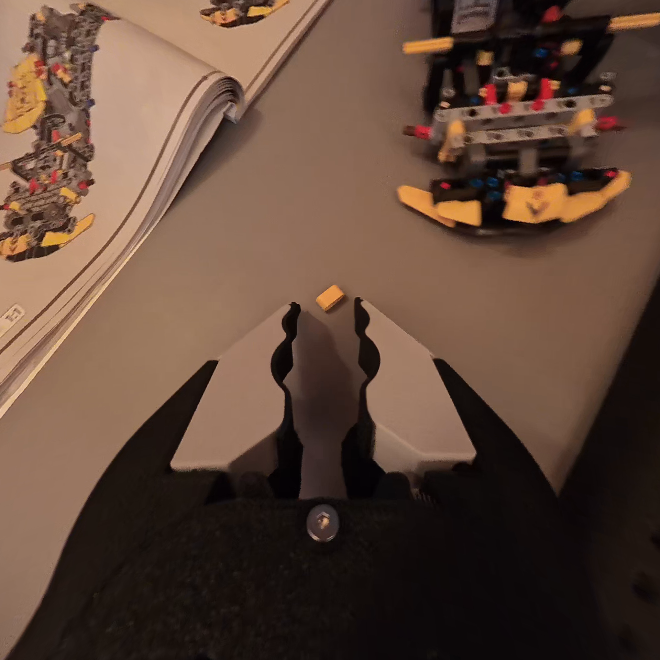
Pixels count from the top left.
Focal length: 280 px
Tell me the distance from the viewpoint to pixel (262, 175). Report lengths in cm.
Close to 17.9 centimeters.
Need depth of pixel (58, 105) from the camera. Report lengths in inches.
Pixel (58, 105) sits about 6.8 inches away.
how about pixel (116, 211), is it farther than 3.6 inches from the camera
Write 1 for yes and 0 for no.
1
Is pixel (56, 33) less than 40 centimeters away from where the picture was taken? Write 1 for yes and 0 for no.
1
